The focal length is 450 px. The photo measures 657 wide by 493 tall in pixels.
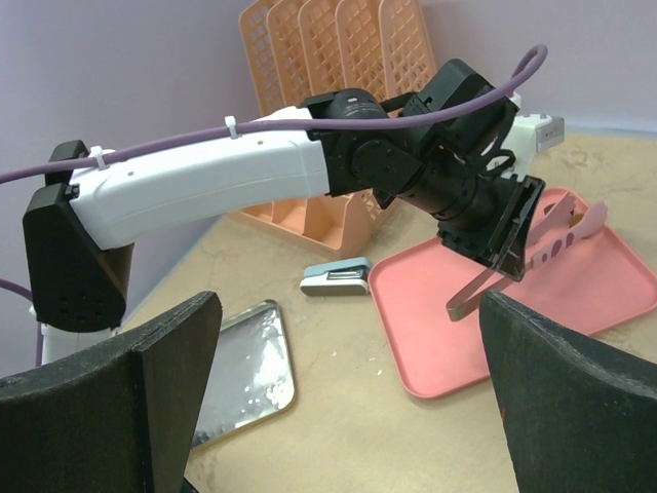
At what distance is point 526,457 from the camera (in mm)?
106

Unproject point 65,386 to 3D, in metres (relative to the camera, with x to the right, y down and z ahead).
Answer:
(-0.042, 0.023, 0.073)

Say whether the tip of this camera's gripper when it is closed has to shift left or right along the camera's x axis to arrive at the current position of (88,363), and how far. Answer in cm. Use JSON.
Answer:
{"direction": "left", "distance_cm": 5.3}

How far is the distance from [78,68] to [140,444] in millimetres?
772

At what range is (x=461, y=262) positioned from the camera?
595mm

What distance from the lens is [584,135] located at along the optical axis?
2.140 feet

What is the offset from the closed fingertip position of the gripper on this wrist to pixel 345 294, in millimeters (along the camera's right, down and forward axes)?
(18, 51, 489)

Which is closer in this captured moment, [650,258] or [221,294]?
[650,258]

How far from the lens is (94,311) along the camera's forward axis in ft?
1.16

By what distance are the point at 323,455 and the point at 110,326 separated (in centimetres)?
28.1

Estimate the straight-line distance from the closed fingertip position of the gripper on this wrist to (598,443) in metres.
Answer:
0.09

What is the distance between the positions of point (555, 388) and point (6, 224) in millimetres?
804

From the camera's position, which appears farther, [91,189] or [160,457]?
[91,189]

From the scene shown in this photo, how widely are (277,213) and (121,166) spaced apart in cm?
43.7

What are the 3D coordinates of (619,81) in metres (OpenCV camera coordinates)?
(0.408, -0.231, 0.601)

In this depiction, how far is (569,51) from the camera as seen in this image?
2.016 ft

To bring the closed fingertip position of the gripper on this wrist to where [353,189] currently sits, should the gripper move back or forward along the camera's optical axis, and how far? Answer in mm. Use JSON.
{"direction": "forward", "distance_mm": 203}

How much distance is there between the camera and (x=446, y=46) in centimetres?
72.8

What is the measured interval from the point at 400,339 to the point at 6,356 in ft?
2.09

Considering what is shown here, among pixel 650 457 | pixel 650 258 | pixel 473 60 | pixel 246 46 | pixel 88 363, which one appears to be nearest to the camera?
pixel 650 457

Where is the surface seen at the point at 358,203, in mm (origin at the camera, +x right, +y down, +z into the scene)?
(45, -62, 653)

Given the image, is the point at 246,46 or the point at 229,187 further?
the point at 246,46

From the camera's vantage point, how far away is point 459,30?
693mm

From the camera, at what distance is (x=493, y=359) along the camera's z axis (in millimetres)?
131

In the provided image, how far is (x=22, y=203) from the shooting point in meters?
0.70

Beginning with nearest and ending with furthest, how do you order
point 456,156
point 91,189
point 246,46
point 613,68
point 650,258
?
point 91,189 < point 456,156 < point 650,258 < point 613,68 < point 246,46

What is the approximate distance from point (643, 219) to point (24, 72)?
862mm
